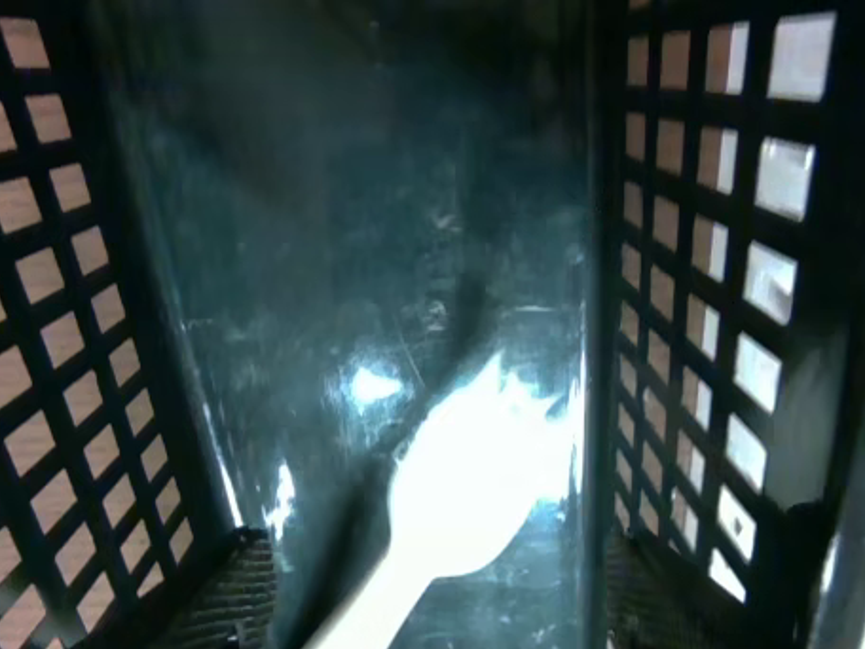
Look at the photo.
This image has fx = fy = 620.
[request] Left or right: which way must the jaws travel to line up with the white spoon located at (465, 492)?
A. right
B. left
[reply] A
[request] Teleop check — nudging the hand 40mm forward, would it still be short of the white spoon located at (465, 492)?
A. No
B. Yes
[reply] B
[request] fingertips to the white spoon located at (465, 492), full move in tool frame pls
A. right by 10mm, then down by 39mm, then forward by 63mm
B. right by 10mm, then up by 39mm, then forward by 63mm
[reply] A
